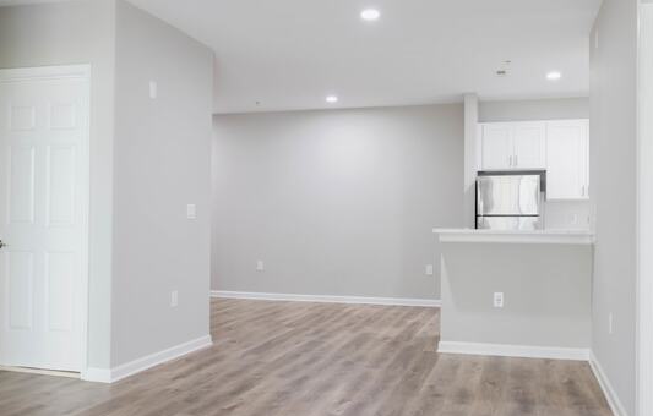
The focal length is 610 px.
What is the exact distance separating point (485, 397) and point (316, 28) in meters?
3.02

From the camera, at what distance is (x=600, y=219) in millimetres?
4205

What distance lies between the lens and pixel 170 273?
4795mm

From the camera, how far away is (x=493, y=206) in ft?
23.5

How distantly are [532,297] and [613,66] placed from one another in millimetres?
2005

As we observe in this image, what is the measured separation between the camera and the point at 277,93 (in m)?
7.36

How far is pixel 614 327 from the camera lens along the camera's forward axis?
3.50 meters

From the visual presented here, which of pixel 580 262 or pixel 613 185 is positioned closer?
pixel 613 185

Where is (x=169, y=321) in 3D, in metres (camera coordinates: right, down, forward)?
(-1.21, 0.88, 4.76)

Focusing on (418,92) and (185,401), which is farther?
(418,92)

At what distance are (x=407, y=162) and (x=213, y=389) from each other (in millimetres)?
4801

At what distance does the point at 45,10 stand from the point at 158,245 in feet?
6.02

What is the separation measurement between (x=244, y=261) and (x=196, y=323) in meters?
3.42

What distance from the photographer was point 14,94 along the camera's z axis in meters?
4.42

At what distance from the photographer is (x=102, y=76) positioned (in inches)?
164

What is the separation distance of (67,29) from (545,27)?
3550mm

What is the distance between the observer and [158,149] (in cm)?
464

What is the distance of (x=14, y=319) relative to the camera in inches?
173

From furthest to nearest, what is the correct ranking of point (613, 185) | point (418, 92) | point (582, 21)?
point (418, 92), point (582, 21), point (613, 185)

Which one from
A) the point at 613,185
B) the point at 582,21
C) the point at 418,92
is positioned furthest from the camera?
the point at 418,92

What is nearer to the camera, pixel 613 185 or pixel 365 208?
pixel 613 185

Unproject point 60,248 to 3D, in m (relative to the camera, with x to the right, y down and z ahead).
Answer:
(-1.84, 0.28, 4.28)

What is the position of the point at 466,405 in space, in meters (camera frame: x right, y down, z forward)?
(0.82, 1.16, 3.58)
